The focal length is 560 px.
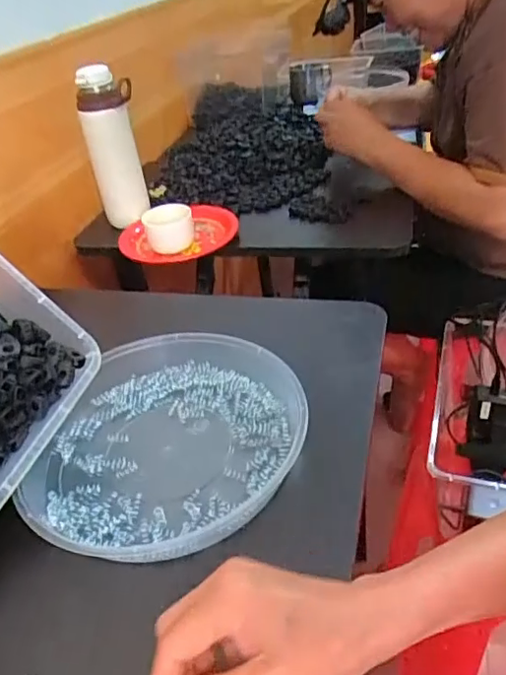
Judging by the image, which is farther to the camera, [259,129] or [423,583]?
[259,129]

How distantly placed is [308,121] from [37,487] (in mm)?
943

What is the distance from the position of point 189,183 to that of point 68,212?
0.197 meters

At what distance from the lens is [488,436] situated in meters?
0.754

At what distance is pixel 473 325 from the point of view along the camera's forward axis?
814 mm

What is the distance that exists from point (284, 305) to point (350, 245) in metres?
0.164

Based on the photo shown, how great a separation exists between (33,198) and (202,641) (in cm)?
74.5

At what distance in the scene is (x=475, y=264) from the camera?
2.964ft

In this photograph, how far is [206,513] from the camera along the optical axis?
41.2 cm

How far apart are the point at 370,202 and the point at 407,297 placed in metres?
0.195

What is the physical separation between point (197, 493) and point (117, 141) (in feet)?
1.804

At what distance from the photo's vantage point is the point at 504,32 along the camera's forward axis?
0.709 meters

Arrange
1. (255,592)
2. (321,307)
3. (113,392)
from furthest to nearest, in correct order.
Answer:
1. (321,307)
2. (113,392)
3. (255,592)

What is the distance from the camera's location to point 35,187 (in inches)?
33.28

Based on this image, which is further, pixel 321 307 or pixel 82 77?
pixel 82 77

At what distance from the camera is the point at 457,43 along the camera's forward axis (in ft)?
3.137

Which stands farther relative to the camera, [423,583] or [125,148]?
[125,148]

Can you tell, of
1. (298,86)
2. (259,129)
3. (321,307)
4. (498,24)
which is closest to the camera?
(321,307)

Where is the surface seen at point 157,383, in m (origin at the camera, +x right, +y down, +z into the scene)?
(-0.092, 0.044, 0.538)

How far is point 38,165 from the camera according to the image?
0.839 metres

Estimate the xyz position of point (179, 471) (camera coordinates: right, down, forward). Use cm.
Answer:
(-5.9, 10.8, 45.0)

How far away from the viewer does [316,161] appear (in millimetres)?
963

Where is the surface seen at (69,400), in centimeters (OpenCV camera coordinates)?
(-14.8, 5.1, 45.0)
